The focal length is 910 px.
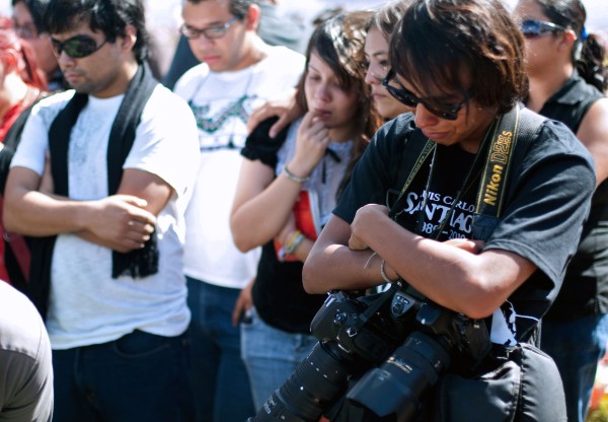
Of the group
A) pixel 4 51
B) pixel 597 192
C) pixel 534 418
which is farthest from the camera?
pixel 4 51

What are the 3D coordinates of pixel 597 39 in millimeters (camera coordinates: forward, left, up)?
(3482, -1121, 656)

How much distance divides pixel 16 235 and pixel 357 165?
1.69 metres

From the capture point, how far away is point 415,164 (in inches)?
83.4

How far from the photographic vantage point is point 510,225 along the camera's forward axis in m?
1.90

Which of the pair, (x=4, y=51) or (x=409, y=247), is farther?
(x=4, y=51)

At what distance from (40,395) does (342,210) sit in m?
0.87

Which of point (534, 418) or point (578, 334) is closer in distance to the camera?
point (534, 418)

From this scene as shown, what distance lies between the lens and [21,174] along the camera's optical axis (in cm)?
330

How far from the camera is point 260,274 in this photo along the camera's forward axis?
3.32 meters

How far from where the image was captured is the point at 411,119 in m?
2.22

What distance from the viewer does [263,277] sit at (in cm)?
329

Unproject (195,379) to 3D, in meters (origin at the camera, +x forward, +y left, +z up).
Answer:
(4.19, 0.50, -0.78)

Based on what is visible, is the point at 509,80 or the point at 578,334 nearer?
the point at 509,80

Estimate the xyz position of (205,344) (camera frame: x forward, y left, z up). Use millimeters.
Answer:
(4070, 441, -595)

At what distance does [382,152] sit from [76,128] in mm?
1535

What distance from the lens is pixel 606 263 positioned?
3123 mm

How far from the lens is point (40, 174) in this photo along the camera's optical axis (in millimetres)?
3330

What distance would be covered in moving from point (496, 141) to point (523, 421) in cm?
59

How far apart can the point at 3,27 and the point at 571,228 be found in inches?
114

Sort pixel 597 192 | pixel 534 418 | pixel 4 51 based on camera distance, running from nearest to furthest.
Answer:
1. pixel 534 418
2. pixel 597 192
3. pixel 4 51

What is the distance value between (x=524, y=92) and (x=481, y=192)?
0.91ft

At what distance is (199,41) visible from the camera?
162 inches
